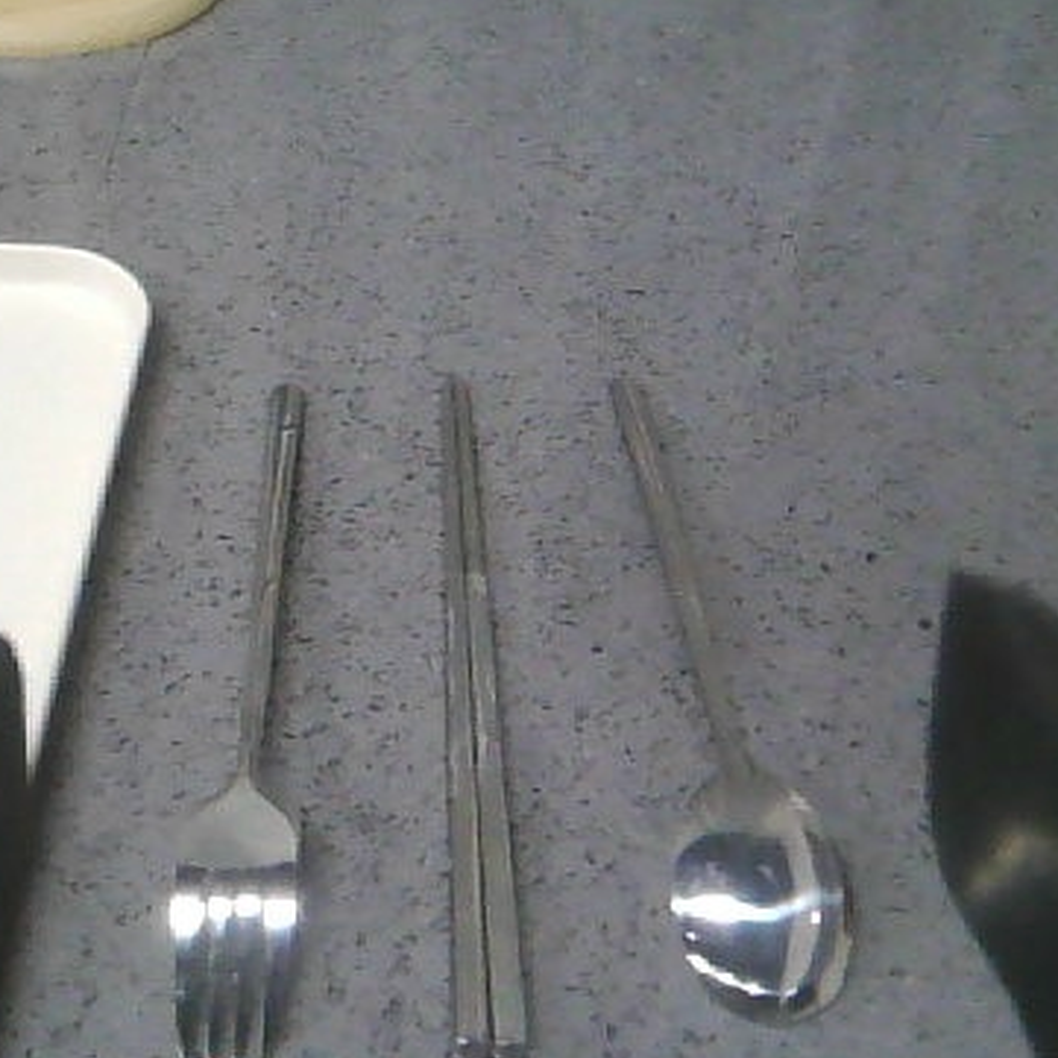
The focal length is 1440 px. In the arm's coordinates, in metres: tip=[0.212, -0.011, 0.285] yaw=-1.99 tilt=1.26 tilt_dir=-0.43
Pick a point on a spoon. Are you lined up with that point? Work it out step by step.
Spoon: pixel (760, 901)
Spot straight below the gripper: below the picture
Offset right in the picture ≈ 0.059 m
Offset up in the picture ≈ 0.090 m
Picture right, in the arm's axes = (cos(yaw), sin(yaw)) = (cos(-1.99), sin(-1.99)) = (-0.407, -0.913)
Picture up, in the arm's axes = (-sin(yaw), cos(yaw)) = (0.913, -0.407)
Move = offset right × picture right + offset up × picture up = 0.059 × (-0.407, -0.913) + 0.090 × (0.913, -0.407) = (0.058, -0.090) m
Goal = tip + move = (0.212, -0.011) + (0.058, -0.090) = (0.270, -0.101) m
Distance to move = √(0.058² + (-0.090)²) = 0.107 m
Lined up (within 0.02 m)? 0.107 ≥ 0.02, so no
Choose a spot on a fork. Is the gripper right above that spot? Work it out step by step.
Fork: pixel (232, 909)
Spot straight below the gripper: below the picture
Offset right in the picture ≈ -0.048 m
Offset up in the picture ≈ 0.081 m
Picture right, in the arm's axes = (cos(yaw), sin(yaw)) = (cos(-1.99), sin(-1.99)) = (-0.407, -0.913)
Picture up, in the arm's axes = (-sin(yaw), cos(yaw)) = (0.913, -0.407)
Move = offset right × picture right + offset up × picture up = -0.048 × (-0.407, -0.913) + 0.081 × (0.913, -0.407) = (0.093, 0.011) m
Goal = tip + move = (0.212, -0.011) + (0.093, 0.011) = (0.305, 0.000) m
Distance to move = √(0.093² + 0.011²) = 0.094 m
Lined up (within 0.02 m)? 0.094 ≥ 0.02, so no
